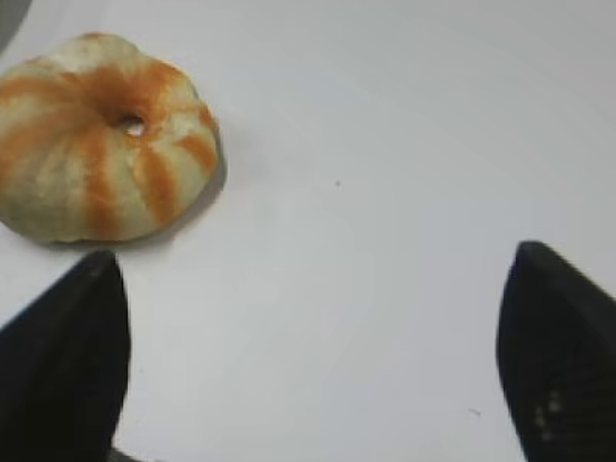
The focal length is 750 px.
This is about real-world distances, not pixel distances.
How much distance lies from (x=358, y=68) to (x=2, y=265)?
0.625 ft

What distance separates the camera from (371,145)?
356 millimetres

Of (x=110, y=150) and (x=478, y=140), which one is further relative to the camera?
(x=478, y=140)

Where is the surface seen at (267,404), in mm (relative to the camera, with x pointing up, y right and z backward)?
(-70, -17, -321)

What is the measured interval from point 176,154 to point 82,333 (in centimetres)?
23.7

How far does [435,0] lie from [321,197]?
0.405 ft

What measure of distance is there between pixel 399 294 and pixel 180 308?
0.313 feet

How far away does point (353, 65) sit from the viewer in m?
0.371

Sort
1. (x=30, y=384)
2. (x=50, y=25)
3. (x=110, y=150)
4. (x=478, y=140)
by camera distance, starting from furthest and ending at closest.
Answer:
(x=50, y=25), (x=478, y=140), (x=110, y=150), (x=30, y=384)

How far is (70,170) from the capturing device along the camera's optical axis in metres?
0.315

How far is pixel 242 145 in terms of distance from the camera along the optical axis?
361 millimetres

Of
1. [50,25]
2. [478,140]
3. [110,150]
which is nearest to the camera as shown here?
[110,150]

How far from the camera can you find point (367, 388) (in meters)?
0.319

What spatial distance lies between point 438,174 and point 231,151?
3.88 inches

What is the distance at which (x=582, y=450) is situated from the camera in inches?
3.84

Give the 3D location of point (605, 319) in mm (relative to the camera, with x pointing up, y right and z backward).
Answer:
(-11, 38, -97)

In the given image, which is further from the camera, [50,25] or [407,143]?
[50,25]

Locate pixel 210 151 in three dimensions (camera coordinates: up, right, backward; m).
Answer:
(0.036, -0.044, -0.340)

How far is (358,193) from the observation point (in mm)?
348

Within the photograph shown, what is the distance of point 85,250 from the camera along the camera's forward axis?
1.149 ft

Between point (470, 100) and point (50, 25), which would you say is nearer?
point (470, 100)

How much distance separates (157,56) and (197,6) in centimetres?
3.5

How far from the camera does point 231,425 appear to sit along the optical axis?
0.319 m
